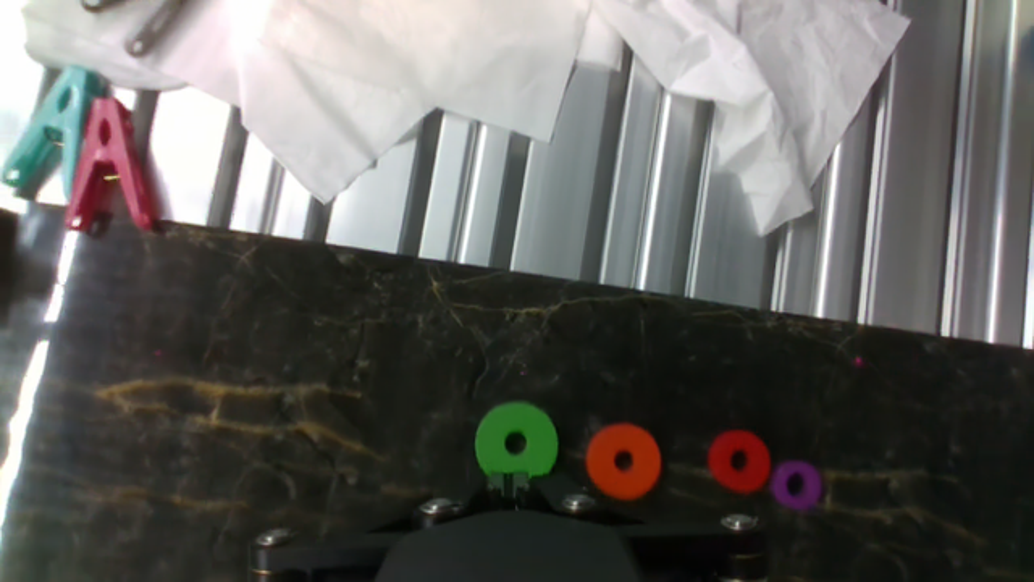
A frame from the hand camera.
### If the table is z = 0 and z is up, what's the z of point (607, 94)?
0 centimeters.

